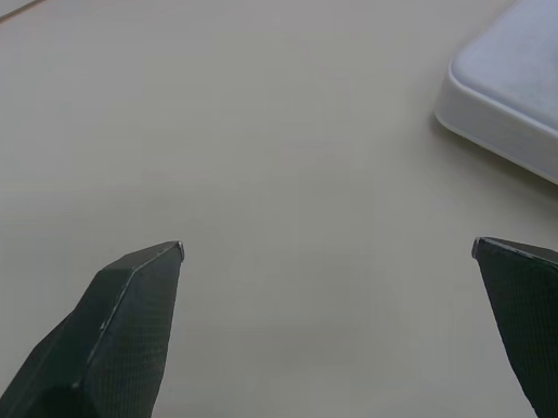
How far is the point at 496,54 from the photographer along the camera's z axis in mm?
170

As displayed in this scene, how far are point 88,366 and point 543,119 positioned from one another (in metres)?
0.165

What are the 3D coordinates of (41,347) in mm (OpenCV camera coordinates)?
(-34, 20, 60)

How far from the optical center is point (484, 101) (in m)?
0.162

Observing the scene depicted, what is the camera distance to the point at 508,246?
0.087 m

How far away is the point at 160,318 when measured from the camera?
8.2 centimetres

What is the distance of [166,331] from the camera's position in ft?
0.275

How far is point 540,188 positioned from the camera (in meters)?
0.172

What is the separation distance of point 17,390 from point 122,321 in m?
0.016

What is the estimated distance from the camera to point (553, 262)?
7.3cm

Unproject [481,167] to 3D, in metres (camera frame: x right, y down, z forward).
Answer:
(0.085, -0.018, 0.179)

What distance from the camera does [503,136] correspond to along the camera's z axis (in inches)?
6.49

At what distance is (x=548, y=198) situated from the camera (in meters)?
0.169

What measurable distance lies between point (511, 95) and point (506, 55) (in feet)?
0.072

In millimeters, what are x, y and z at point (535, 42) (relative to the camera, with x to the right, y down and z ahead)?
(104, -67, 173)
